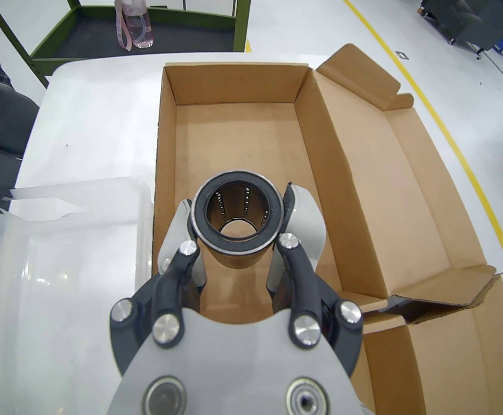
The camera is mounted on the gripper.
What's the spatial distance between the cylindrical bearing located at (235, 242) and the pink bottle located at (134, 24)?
86 cm
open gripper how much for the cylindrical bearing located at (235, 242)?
5 cm
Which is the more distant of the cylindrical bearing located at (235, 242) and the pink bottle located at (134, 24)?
The pink bottle
